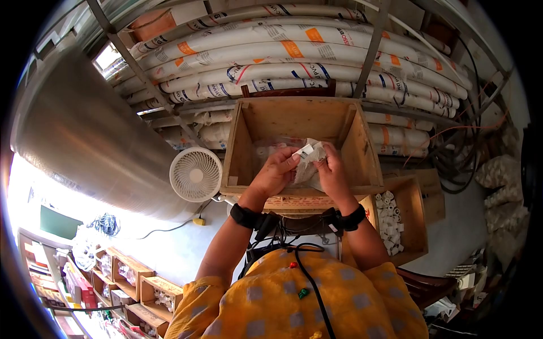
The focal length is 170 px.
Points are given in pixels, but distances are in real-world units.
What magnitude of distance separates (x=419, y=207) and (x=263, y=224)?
2.577 ft

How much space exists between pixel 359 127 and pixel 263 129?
13.86 inches

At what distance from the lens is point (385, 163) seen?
1.364 metres

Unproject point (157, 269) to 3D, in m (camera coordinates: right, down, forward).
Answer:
(-1.022, 0.917, 1.124)

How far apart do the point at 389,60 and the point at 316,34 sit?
0.343m

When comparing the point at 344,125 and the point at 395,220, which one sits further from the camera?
the point at 395,220

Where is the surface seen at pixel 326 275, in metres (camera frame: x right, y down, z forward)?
(0.093, 0.179, 0.239)

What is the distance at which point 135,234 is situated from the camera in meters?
1.295

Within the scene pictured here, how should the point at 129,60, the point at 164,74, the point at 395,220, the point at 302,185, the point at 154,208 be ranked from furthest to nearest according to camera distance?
the point at 154,208, the point at 395,220, the point at 164,74, the point at 129,60, the point at 302,185

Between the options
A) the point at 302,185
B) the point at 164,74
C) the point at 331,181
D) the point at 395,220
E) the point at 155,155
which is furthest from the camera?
the point at 155,155

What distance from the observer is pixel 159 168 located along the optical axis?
862mm

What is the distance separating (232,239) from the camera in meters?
0.325

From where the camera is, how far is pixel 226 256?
12.31 inches

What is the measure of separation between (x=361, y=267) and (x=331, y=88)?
2.181 feet

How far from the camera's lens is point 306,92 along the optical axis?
67.9 centimetres

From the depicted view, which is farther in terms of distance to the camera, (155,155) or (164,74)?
(155,155)

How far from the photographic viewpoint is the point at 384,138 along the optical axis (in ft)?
3.684

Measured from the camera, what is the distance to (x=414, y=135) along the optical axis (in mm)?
1060

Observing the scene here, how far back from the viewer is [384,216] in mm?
766

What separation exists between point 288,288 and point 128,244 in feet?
6.297

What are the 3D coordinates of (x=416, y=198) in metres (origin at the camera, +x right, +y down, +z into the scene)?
(0.736, 0.154, 0.642)

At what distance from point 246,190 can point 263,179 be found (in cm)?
4.3

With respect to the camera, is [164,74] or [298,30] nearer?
[298,30]
